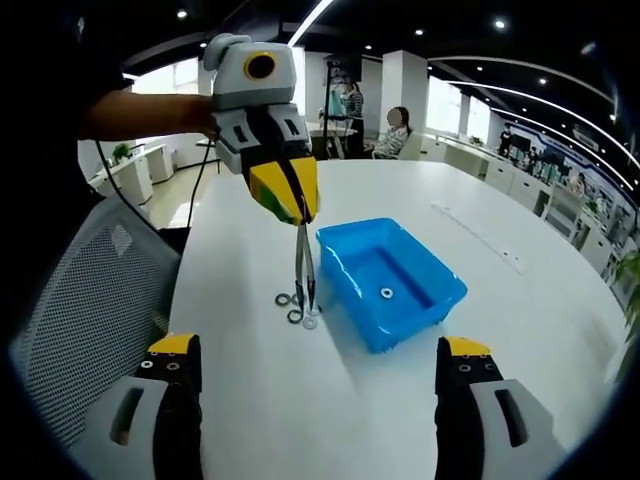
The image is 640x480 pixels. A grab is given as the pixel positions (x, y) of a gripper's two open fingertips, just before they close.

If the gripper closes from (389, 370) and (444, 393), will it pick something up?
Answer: No

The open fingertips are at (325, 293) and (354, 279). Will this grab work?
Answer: Yes

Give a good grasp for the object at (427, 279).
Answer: [[328, 310], [367, 293]]

